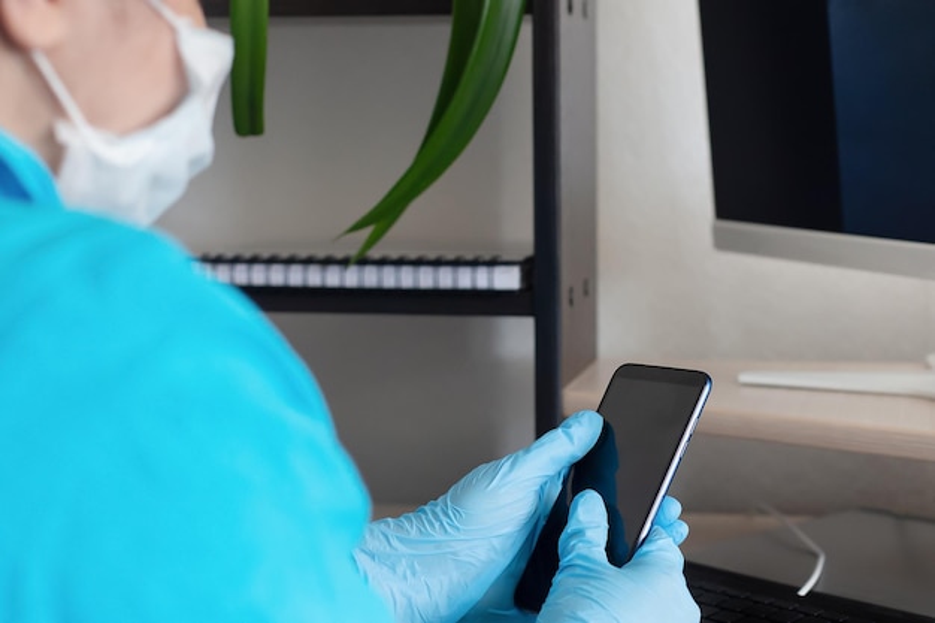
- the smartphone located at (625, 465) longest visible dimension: 5.7 in
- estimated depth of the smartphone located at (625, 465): 41.9 in
